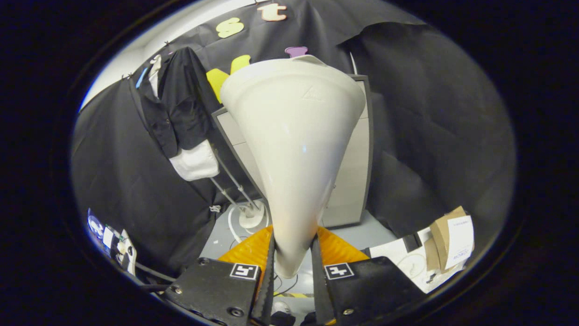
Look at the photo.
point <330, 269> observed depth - 2 inches
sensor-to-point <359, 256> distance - 3 inches
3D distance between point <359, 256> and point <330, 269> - 1 inch
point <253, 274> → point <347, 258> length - 2 inches
